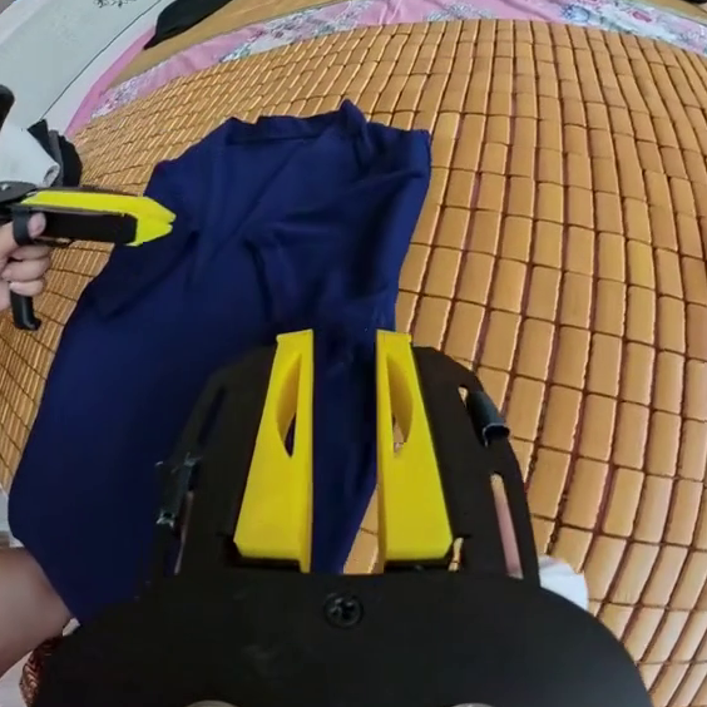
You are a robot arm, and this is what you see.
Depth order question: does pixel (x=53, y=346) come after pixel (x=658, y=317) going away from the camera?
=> Yep
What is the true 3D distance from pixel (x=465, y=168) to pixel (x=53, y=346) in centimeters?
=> 53.9 cm
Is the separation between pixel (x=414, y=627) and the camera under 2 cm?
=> Nope
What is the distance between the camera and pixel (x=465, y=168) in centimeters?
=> 25.5 cm
